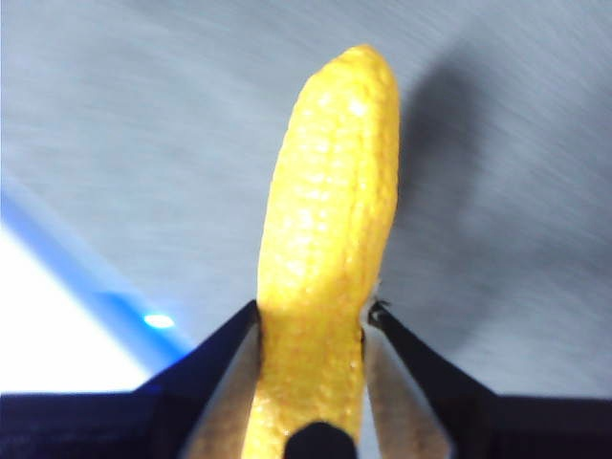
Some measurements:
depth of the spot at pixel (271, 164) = 19.7 centimeters
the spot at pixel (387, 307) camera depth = 18.7 centimeters
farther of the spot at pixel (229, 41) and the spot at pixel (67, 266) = the spot at pixel (67, 266)
